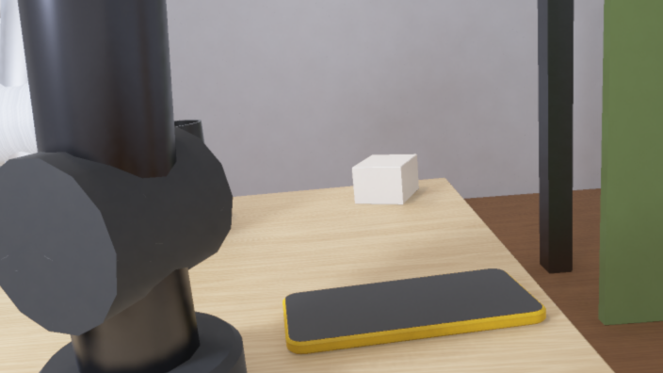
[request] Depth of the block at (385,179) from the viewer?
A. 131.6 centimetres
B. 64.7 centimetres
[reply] B
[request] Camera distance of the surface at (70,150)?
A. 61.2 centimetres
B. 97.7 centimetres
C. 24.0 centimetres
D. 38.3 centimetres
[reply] C
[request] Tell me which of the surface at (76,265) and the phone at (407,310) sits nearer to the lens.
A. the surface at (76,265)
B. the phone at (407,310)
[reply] A
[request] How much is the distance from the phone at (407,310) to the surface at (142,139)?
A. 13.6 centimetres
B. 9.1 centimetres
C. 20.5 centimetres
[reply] C
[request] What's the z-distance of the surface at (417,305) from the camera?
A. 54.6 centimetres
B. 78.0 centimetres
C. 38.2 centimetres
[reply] C
